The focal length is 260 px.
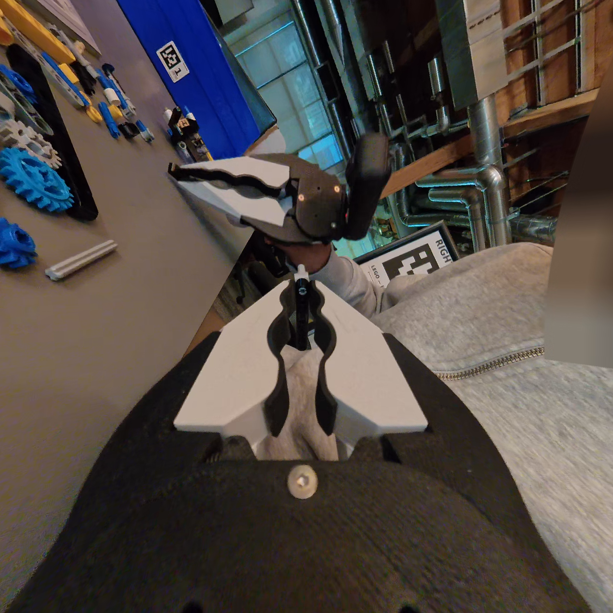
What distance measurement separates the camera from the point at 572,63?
84.64 inches

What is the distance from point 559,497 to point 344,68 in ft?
19.58

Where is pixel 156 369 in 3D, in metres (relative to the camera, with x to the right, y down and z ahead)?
(-0.065, 0.028, 0.112)

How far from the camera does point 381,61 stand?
3779 mm

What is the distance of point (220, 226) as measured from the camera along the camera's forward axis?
1.067 ft

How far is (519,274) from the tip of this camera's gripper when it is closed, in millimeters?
265

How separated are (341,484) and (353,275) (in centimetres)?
33.3

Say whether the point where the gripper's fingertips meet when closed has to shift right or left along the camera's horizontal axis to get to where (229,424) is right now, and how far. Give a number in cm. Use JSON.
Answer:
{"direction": "left", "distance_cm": 1.9}

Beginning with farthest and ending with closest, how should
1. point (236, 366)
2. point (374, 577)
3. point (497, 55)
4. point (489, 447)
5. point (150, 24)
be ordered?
1. point (497, 55)
2. point (150, 24)
3. point (236, 366)
4. point (489, 447)
5. point (374, 577)

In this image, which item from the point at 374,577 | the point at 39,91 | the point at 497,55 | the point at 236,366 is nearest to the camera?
the point at 374,577

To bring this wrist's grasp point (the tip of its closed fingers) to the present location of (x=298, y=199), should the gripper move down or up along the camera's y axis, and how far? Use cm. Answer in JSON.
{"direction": "up", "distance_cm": 9.2}

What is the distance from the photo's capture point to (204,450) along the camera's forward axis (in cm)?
5.9

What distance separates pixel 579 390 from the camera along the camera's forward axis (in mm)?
176

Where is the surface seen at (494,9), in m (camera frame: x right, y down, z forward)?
(1.406, -2.222, 1.922)

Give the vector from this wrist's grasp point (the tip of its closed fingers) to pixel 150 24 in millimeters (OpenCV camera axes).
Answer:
(-225, -394, 219)

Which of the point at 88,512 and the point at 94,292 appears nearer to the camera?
the point at 88,512

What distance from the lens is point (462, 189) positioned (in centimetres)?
265.7

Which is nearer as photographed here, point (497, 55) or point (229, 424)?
point (229, 424)

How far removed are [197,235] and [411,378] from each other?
221 millimetres

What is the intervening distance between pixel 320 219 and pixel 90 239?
0.634 ft

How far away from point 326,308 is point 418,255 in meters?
0.79

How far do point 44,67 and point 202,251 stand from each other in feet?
0.42

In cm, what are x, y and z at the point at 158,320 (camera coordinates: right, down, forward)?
(-7.4, 0.7, 12.9)

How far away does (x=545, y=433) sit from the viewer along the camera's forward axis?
0.17 m

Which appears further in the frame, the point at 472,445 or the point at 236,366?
the point at 236,366

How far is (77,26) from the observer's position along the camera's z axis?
0.18m

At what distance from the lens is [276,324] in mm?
99
